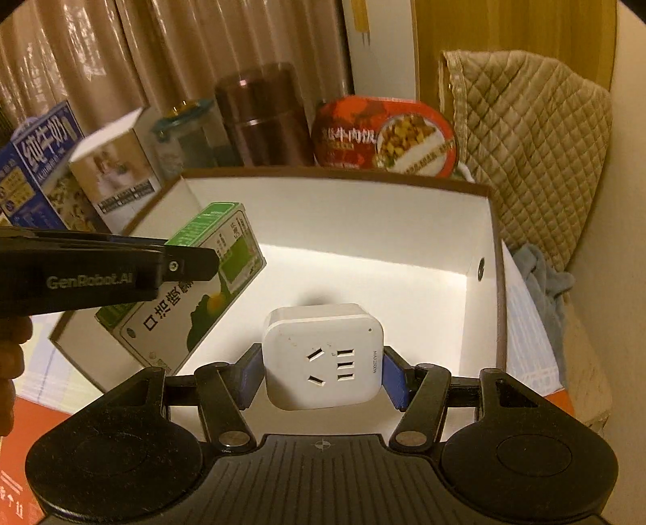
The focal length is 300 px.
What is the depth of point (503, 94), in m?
0.358
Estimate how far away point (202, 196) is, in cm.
34.5
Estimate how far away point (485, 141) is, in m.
0.416
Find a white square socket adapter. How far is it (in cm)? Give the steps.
Location: (321, 354)
Endpoints: (264, 360), (382, 353)
Size in pixels = sqrt((382 - 264)^2 + (360 - 353)^2) = 118 px
Real size ≈ 4.9 cm
Distance = focal length * real size / size in pixels = 300 * 4.9 / 118 = 12.5 cm
